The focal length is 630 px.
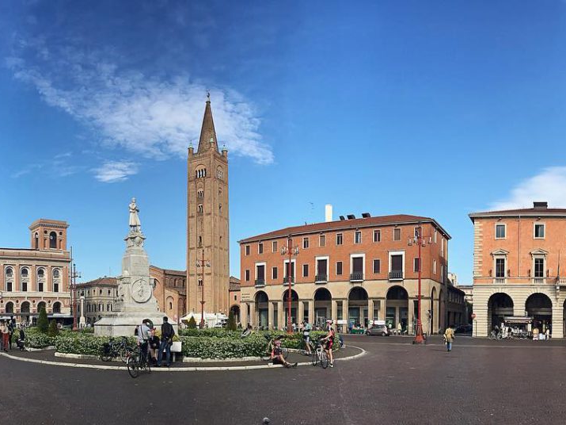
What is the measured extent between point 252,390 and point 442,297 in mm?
54647

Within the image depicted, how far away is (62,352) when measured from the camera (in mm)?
25379

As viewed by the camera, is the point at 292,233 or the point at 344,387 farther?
the point at 292,233

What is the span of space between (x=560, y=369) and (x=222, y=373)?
1230cm

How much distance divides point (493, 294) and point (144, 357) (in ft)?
135

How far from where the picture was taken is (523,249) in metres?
52.9

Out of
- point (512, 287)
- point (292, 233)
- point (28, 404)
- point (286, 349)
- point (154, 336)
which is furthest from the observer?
point (292, 233)

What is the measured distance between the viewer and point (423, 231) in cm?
6111

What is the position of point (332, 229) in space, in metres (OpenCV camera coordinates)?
(5.37, 1.84, 67.41)

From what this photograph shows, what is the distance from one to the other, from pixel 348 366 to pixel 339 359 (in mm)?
2716

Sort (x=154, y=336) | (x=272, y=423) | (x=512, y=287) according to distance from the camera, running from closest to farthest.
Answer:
(x=272, y=423)
(x=154, y=336)
(x=512, y=287)

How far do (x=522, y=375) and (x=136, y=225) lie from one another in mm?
18172

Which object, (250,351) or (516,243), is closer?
(250,351)

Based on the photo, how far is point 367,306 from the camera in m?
64.4

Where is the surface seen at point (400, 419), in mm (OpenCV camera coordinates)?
(2211, 3892, 11807)

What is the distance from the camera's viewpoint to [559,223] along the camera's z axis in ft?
173

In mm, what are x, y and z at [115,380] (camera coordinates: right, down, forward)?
(-4649, 4684, 17464)

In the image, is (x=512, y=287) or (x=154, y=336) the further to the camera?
(x=512, y=287)

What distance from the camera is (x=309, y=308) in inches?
2664

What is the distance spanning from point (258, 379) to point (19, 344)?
17.0 meters

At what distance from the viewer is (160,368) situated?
2033 cm

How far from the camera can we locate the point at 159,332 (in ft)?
68.8

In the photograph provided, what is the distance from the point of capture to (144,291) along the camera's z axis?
28536mm
